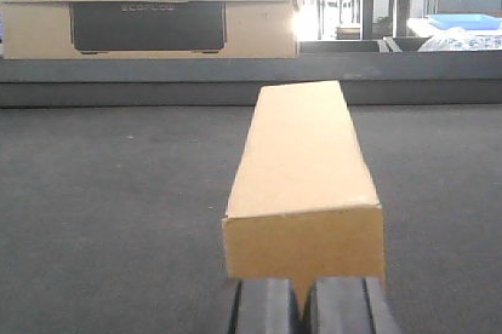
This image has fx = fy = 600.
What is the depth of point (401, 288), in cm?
43.5
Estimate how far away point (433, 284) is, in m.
0.439
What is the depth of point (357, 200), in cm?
19.5
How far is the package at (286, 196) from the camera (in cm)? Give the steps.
Physical size ≈ 5.1 cm
Edges: (228, 202), (375, 187)
Size in pixels = √((375 - 228)² + (202 - 187)²) = 148 px
Distance from the camera = focal length · physical size / size in pixels = 600 · 5.1 / 148 = 20.7 cm
